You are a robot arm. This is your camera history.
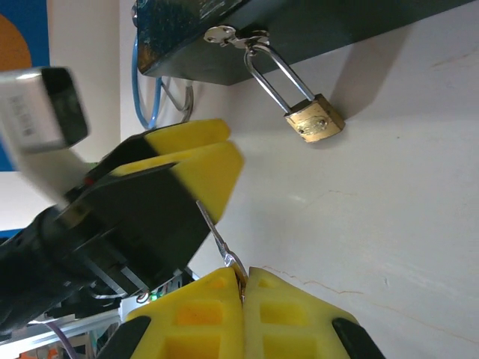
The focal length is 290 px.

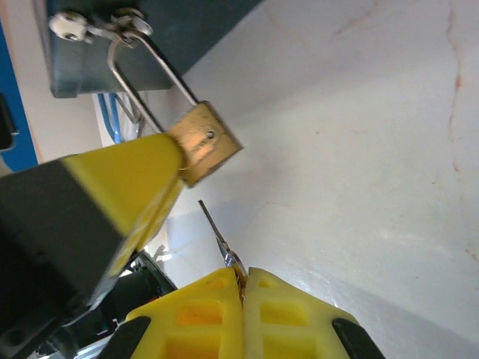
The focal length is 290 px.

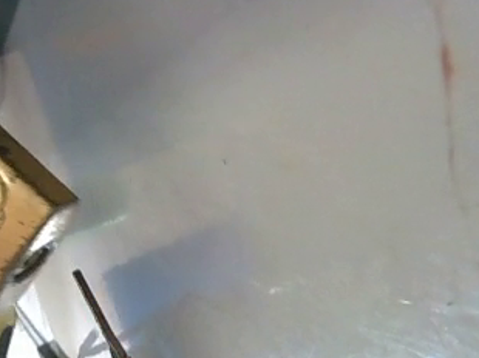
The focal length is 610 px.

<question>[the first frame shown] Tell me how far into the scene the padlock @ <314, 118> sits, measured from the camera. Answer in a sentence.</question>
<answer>In camera coordinates, the padlock @ <314, 118> has a depth of 179 mm.</answer>
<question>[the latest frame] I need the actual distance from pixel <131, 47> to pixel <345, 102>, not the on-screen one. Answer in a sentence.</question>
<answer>The 3D distance between pixel <131, 47> and pixel <345, 102> comes to 63 mm.</answer>
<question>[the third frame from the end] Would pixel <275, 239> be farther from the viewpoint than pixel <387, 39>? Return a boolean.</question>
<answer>true</answer>
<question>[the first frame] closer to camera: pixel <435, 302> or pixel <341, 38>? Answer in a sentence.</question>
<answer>Of the two, pixel <435, 302> and pixel <341, 38>, the one nearest the camera is pixel <435, 302>.</answer>
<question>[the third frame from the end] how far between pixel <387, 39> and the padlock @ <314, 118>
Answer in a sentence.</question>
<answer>The real-world distance between pixel <387, 39> and the padlock @ <314, 118> is approximately 57 mm.</answer>
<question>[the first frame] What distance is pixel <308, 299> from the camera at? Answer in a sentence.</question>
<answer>The camera sees pixel <308, 299> at a depth of 72 mm.</answer>
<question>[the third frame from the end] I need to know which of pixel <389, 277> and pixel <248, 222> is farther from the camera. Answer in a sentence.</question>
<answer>Of the two, pixel <389, 277> and pixel <248, 222>, the farther is pixel <248, 222>.</answer>
